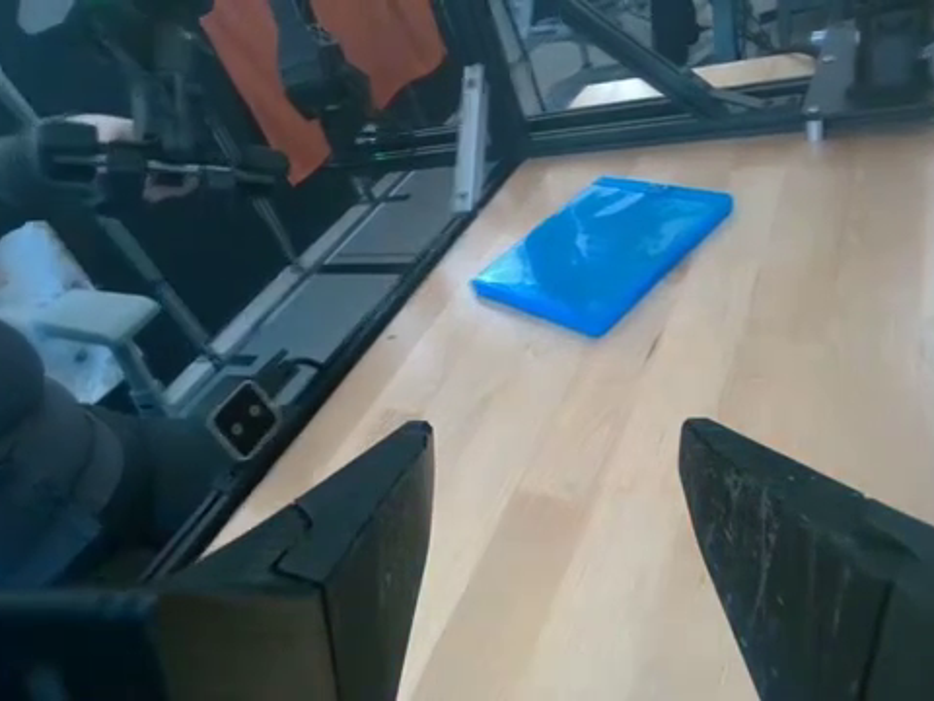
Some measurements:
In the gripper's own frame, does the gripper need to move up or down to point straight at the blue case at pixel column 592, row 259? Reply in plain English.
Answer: Shift down.
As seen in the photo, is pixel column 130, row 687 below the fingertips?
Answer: Yes.
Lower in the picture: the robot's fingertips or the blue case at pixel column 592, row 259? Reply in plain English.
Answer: The robot's fingertips are lower in the picture.
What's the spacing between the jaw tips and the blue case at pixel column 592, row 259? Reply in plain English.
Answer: That's about 0.382 metres.
